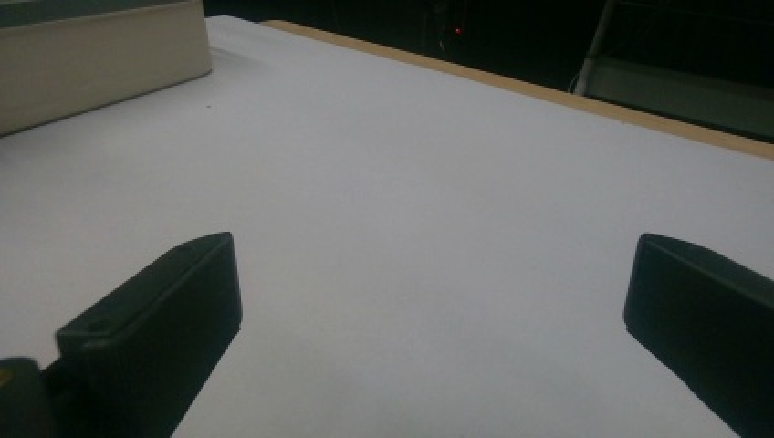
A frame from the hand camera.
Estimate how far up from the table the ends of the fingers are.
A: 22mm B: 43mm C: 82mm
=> C: 82mm
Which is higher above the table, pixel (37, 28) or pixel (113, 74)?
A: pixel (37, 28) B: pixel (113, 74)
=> A: pixel (37, 28)
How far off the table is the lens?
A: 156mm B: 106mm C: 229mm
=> A: 156mm
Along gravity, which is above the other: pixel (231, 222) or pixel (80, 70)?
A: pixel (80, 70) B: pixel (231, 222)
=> A: pixel (80, 70)
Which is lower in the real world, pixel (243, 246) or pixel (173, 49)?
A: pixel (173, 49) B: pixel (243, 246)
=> B: pixel (243, 246)
